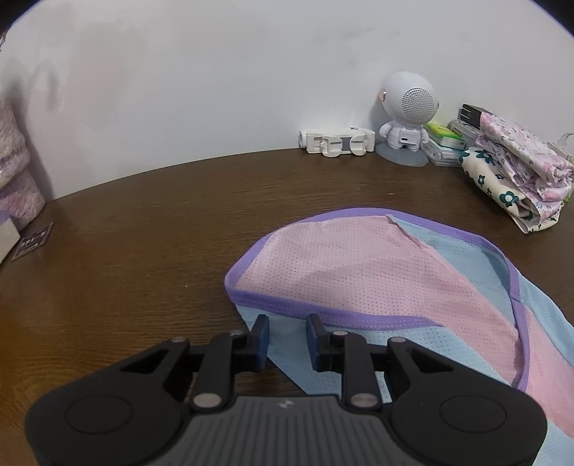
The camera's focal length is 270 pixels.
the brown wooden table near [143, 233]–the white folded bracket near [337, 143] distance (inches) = 11
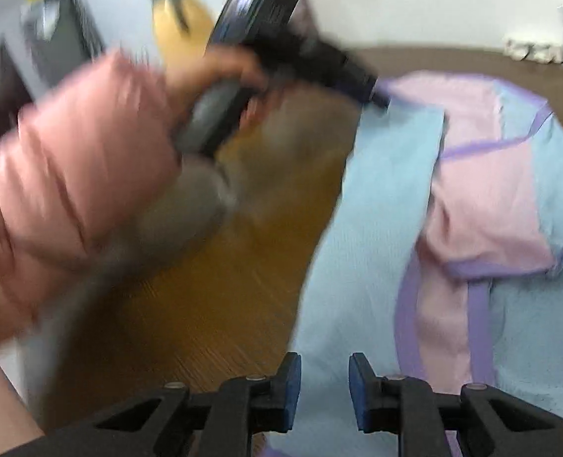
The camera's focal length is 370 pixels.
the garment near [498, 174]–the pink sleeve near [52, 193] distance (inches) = 14
